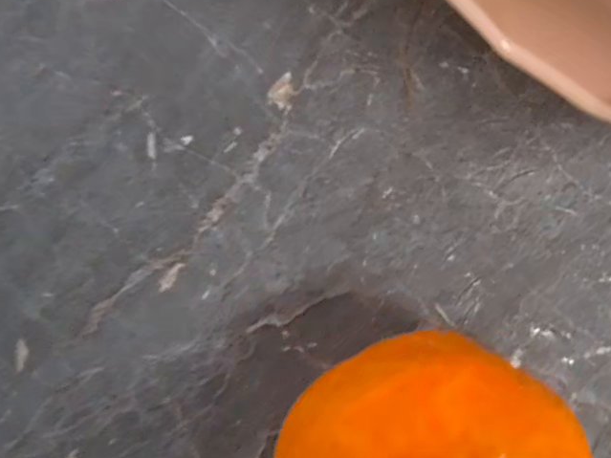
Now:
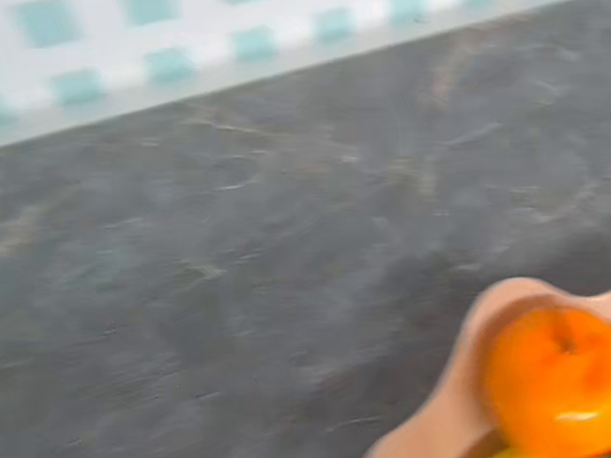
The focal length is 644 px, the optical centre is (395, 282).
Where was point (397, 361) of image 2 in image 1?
out of view
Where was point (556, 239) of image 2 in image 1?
out of view
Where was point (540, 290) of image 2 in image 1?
out of view
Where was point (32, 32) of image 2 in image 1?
out of view
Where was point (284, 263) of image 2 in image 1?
out of view
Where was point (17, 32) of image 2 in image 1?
out of view
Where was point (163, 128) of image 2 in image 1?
out of view
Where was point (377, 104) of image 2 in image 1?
out of view
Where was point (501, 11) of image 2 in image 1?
out of view
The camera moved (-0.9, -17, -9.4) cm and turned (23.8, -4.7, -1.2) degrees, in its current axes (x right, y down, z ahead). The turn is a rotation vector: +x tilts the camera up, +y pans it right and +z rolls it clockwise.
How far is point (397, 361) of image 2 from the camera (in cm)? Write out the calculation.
Match in image 1: out of view, so can't triangulate
Depth ≈ 33.8 cm
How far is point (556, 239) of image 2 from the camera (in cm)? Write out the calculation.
Match in image 1: out of view, so can't triangulate
Depth ≈ 38.2 cm
